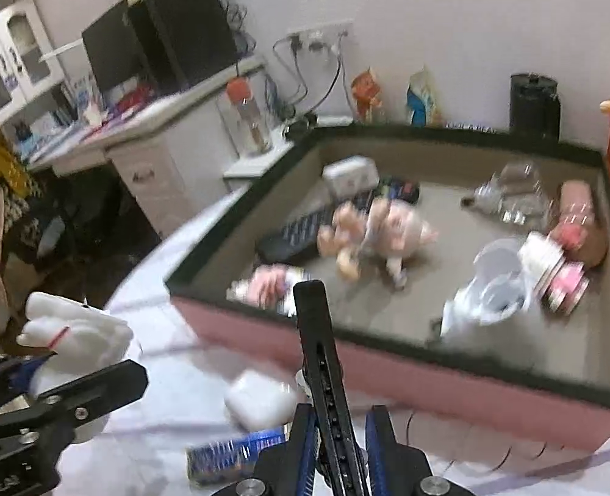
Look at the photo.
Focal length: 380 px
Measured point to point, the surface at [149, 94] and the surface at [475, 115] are 110.7 centimeters apart.
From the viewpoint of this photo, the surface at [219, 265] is 28.6 centimeters away.
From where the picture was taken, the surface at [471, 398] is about 15.2 centimeters away.
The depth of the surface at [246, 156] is 122.6 centimeters.
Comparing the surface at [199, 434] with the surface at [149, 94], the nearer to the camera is the surface at [199, 434].
